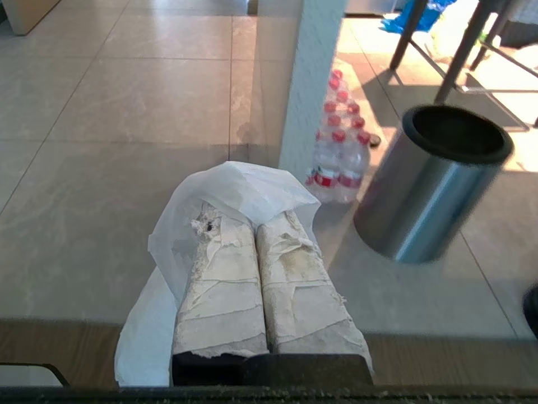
The range from the camera to the steel bin near <428, 185> is 0.745 metres.
The steel bin near <428, 185> has a width of 0.209 metres.
Judging from the image, the steel bin near <428, 185> is about 0.379 metres long.
